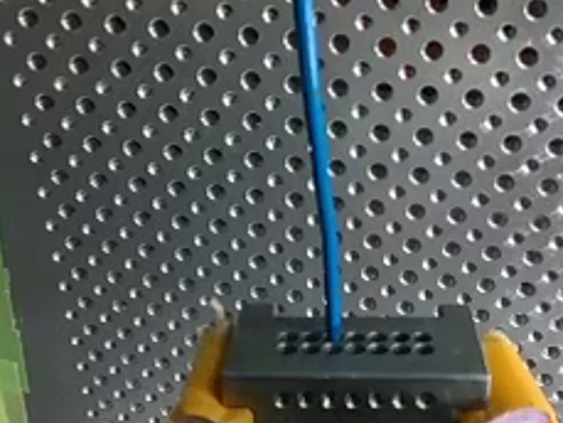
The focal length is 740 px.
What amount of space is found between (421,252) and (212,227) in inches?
4.29

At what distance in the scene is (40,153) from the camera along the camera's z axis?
0.384 metres

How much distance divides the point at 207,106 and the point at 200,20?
4.0 centimetres

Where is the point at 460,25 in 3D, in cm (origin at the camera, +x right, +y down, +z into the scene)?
(7.6, -7.9, 31.4)

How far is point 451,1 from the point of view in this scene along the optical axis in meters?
0.306

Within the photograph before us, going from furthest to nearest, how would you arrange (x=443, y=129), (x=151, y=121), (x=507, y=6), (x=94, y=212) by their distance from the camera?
(x=94, y=212) → (x=151, y=121) → (x=443, y=129) → (x=507, y=6)

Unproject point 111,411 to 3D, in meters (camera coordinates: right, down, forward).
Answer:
(-0.107, 0.127, 0.475)

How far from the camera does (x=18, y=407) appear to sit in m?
0.490

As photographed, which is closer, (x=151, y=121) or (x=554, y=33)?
(x=554, y=33)

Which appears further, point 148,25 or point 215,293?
point 215,293

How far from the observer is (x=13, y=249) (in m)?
0.420

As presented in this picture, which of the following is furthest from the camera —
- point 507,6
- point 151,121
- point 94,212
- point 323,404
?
point 94,212

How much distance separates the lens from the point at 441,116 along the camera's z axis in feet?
1.089

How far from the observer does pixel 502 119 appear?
32.7 centimetres

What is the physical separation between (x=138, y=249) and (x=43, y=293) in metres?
0.071

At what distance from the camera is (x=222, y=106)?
0.351m

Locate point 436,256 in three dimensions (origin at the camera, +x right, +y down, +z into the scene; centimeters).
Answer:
(7.9, 2.3, 37.1)

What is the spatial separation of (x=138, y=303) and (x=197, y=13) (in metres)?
0.172

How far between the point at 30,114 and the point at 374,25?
172 mm

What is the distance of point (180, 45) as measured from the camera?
0.339m

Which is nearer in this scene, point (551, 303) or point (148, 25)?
point (148, 25)

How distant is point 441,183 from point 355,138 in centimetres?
4.6

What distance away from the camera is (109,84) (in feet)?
1.168
